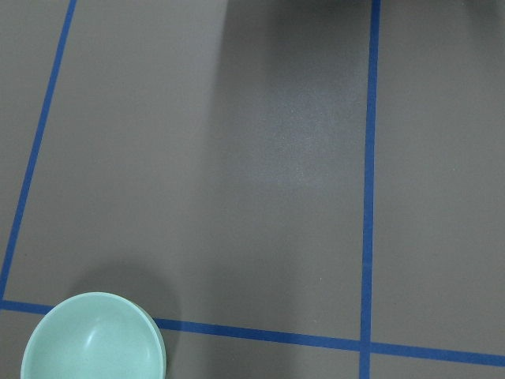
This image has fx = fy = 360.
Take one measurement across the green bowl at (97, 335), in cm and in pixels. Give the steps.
True size ≈ 12.3 cm
Edges: (31, 335), (160, 335)
Size in pixels = 160 - 31 = 129 px
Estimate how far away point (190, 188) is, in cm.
41.8
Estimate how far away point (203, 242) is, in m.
0.40
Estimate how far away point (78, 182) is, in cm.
43.3
